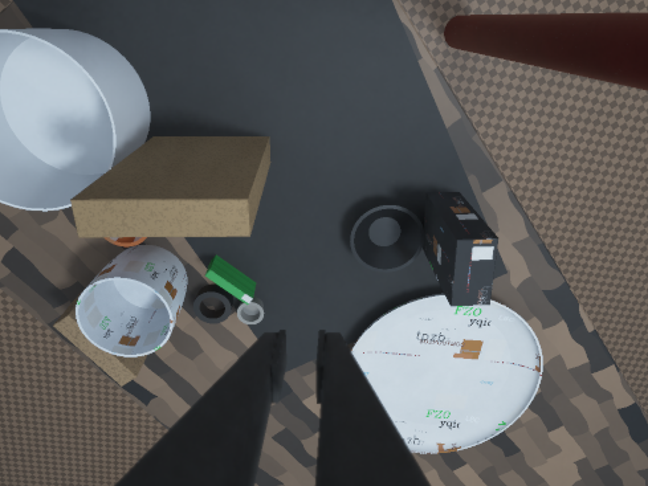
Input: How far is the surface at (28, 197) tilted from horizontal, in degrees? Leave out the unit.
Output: 90
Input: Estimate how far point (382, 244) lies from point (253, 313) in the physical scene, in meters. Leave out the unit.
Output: 0.191
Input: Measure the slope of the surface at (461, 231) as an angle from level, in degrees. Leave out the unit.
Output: 90
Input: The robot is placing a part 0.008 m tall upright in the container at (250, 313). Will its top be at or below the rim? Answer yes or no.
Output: Yes.
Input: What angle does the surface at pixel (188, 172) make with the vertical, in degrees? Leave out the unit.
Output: 0
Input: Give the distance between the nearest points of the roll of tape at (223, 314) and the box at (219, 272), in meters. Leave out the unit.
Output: 0.020
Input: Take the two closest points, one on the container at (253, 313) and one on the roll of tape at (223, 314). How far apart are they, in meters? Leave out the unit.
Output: 0.007
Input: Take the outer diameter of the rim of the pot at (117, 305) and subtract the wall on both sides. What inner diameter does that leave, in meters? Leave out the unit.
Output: 0.098
